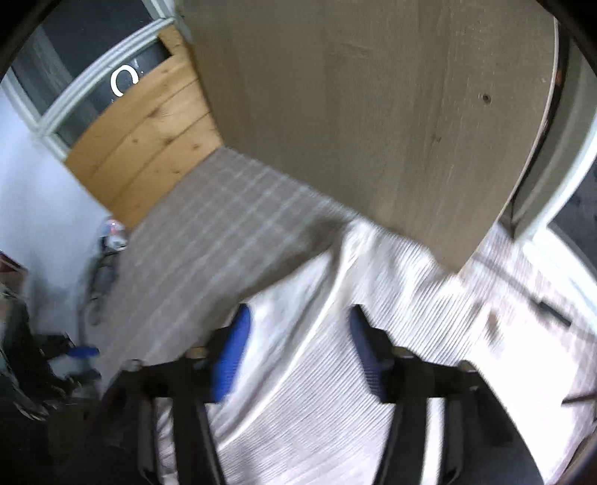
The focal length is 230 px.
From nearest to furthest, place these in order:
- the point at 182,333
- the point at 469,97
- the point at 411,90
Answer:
the point at 469,97, the point at 411,90, the point at 182,333

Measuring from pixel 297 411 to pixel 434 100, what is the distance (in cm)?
43.9

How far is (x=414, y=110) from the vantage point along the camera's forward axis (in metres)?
0.196

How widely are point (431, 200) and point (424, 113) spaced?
110 millimetres

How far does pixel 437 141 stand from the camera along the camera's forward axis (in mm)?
195

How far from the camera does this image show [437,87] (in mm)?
154

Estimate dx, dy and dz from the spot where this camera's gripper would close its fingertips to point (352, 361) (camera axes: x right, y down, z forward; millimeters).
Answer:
(78, 130, 176)

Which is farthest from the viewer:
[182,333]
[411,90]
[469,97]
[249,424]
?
[182,333]

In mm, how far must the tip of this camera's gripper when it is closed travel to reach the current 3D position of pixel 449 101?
234

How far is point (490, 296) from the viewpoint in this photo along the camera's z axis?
27.7 cm

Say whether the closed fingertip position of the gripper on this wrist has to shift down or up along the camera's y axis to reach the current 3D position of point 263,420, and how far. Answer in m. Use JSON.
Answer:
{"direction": "down", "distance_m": 0.236}

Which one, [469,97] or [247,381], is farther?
[247,381]

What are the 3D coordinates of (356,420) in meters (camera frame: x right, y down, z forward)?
(0.084, 0.249, 0.258)

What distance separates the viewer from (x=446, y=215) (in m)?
0.238

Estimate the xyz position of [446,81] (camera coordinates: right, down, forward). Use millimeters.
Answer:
(141, -160, 140)

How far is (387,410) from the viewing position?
253 millimetres

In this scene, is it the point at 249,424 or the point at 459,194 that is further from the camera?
the point at 249,424

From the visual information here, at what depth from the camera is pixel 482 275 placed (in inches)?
11.71

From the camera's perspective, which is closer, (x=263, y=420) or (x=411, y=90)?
(x=411, y=90)

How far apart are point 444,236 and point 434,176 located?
0.083m

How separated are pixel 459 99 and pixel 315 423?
1.446 feet

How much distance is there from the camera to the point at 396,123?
0.749 feet

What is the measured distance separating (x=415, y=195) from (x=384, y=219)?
87mm

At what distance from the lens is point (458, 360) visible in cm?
25.2

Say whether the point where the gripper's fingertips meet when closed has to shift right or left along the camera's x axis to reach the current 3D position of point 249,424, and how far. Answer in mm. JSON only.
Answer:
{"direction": "left", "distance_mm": 82}

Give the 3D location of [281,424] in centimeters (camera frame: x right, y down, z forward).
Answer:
(-2.8, 27.2, 28.0)
